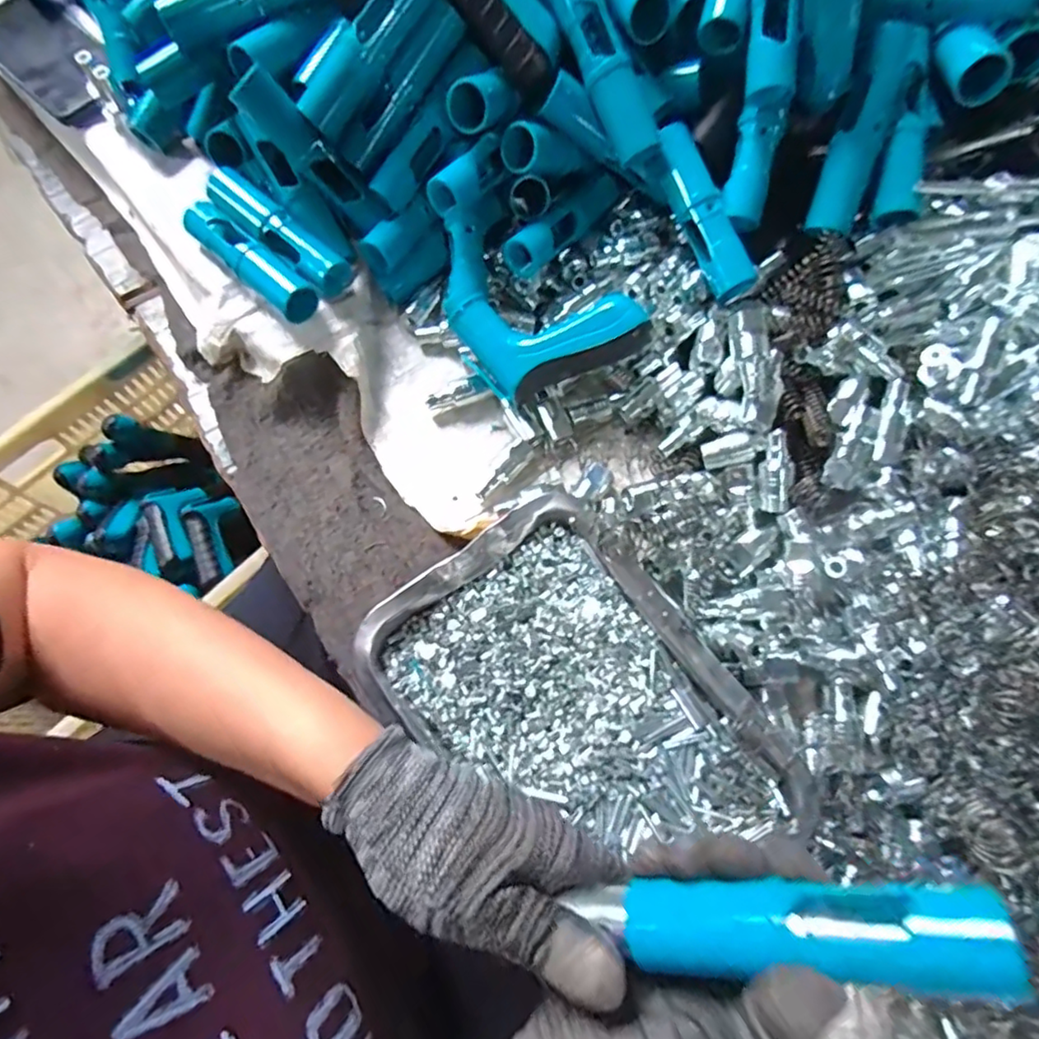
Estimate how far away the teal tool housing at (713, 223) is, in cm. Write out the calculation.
Endpoints: (662, 129), (741, 295)
True span ≈ 12.7 cm
Span in the image = √((741 - 662)² + (295 - 129)²) = 184 px
Focal length ≈ 600 px
Depth = focal length · true span / span in the image = 600 · 12.7 / 184 = 41.4 cm
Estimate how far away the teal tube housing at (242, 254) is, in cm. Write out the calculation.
Endpoints: (186, 210), (313, 315)
True span ≈ 12.1 cm
Span in the image = √((313 - 186)² + (315 - 210)²) = 165 px
Depth = focal length · true span / span in the image = 600 · 12.1 / 165 = 44.0 cm
